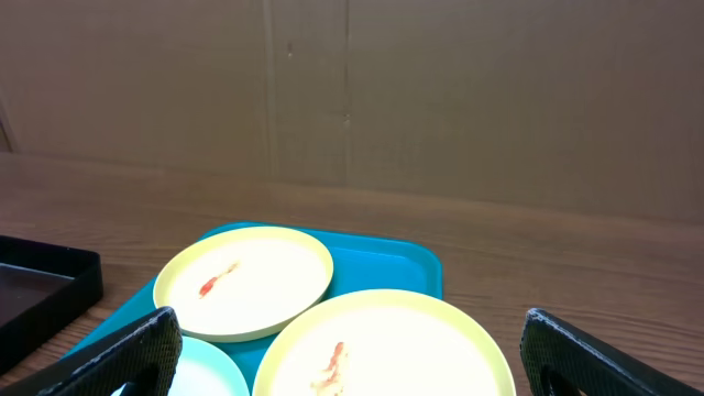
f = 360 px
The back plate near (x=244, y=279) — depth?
0.401 meters
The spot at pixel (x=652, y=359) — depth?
0.309 meters
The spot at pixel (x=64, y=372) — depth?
0.060 meters
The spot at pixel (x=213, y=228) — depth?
0.519 meters
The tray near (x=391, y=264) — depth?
0.430 meters
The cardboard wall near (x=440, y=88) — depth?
0.558 meters
